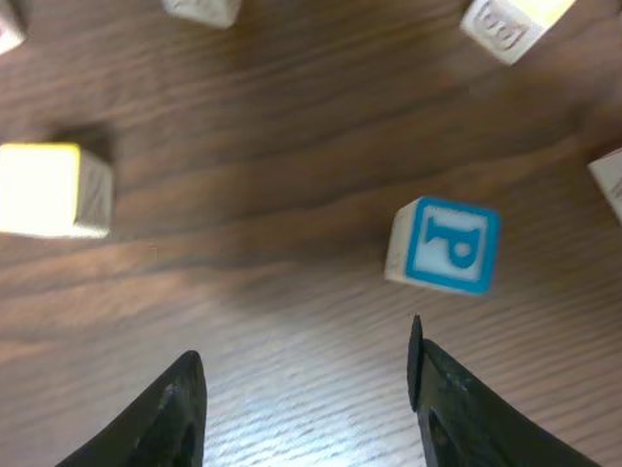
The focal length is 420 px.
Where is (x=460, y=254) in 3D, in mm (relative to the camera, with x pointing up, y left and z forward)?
(-7, -51, 146)

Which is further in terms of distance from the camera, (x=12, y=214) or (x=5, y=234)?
(x=5, y=234)

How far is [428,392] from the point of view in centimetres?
8.9

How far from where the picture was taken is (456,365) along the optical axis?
0.263 ft

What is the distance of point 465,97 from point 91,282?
178 millimetres

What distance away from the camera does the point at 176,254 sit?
0.174 m

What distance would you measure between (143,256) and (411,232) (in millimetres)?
108

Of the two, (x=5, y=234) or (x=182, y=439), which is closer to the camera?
(x=182, y=439)

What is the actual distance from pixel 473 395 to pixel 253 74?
157mm

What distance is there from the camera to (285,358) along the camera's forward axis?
0.560 feet

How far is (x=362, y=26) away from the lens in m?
0.187

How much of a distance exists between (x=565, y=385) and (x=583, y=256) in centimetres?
5.4

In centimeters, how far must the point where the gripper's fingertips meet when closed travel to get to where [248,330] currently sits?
8.0

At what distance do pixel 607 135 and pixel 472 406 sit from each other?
0.171 meters

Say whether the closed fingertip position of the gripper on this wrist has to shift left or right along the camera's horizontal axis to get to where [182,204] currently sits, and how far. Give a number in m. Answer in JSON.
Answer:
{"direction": "left", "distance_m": 0.051}

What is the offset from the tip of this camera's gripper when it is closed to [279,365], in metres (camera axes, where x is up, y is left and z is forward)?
(-0.019, 0.010, 0.075)

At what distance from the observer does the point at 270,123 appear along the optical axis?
18.1cm

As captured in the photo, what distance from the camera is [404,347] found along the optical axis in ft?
0.566

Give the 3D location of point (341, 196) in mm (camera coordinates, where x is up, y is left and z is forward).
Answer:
(16, -13, 178)

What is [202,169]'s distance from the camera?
178mm

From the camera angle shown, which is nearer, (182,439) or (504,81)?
(182,439)

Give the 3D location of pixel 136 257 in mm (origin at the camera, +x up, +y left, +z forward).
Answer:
(-10, 73, 173)

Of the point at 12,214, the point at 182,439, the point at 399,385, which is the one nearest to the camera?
the point at 182,439

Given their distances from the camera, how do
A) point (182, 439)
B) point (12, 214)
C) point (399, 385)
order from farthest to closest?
1. point (399, 385)
2. point (12, 214)
3. point (182, 439)

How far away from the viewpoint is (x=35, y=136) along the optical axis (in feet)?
0.580

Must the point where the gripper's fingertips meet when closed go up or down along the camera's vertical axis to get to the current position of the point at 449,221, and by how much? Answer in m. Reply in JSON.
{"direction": "up", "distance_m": 0.039}

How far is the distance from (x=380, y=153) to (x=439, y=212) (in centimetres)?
4.5
